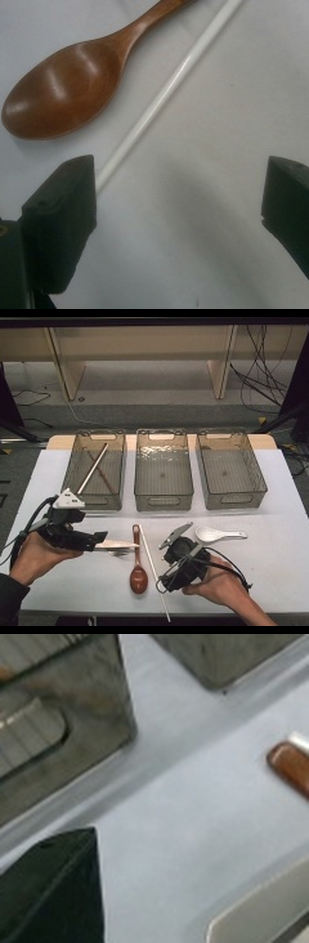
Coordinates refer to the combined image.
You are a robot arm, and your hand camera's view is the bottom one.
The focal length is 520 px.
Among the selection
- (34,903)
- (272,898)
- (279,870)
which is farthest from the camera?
(279,870)

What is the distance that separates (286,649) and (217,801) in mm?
101

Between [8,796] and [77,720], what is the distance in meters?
0.045

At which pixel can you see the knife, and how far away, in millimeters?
(262, 917), 200 millimeters

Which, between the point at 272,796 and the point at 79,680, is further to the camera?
the point at 272,796

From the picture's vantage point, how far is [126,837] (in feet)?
0.791

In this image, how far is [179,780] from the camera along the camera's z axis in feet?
0.826

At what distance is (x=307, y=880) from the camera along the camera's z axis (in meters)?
0.202

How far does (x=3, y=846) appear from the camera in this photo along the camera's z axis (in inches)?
9.67

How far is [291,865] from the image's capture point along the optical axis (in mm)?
225

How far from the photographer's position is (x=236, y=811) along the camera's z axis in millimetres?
240

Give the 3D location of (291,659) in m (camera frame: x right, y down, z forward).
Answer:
(0.075, -0.071, 0.279)

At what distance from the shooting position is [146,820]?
0.800 ft

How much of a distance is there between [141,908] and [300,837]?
0.079 m

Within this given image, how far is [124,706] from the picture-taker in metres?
0.240

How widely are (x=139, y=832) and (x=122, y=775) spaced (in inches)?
1.25

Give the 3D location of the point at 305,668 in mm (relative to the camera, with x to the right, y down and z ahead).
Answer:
(82, -65, 275)

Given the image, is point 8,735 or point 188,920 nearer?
point 188,920
